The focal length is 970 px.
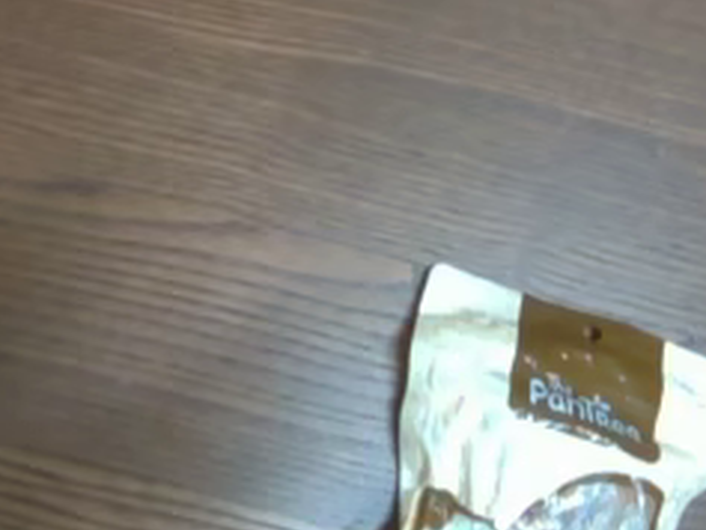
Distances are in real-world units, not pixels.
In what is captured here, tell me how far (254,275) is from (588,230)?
15.6cm

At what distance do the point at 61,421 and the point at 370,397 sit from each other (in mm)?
138

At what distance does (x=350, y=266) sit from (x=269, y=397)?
0.070 metres

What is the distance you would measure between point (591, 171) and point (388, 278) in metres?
0.109

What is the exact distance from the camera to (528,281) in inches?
17.83

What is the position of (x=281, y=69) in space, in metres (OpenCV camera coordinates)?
(-0.034, -0.091, 0.454)

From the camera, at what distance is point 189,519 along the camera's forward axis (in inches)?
16.41

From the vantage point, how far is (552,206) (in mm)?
460

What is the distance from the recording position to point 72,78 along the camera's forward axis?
0.440 metres

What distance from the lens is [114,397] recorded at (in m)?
0.421

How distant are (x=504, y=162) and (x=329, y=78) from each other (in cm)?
9.1

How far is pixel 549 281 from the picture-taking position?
45.4 centimetres

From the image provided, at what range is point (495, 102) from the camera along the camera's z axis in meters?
0.465

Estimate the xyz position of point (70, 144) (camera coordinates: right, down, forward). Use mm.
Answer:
(-130, -55, 435)

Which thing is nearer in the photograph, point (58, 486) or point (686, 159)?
point (58, 486)

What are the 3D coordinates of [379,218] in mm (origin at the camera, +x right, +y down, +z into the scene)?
(11, -21, 449)

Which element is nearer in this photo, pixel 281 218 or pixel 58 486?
pixel 58 486

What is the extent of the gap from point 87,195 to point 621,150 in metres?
0.249

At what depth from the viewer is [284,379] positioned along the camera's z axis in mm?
432

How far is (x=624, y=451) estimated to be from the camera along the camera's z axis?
0.415 m
